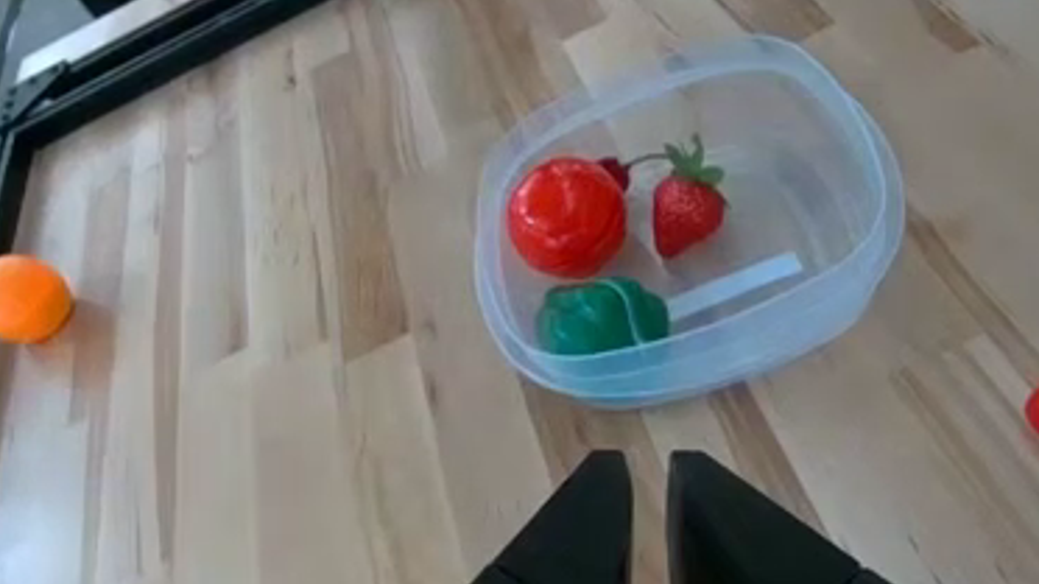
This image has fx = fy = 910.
1. If this picture were rotated 90 degrees counterclockwise, which of the orange ball or the small strawberry at (688,196) would be further left?
(A) the small strawberry
(B) the orange ball
(A) the small strawberry
2. After rotating the image a quarter turn to the left, would the orange ball sit below or above the small strawberry at (688,196)?
(A) above
(B) below
(B) below
3. After the wrist spins the camera half a turn around its viewing axis, where would the small strawberry at (688,196) be relative to the orange ball: right or left?
(A) right
(B) left
(B) left
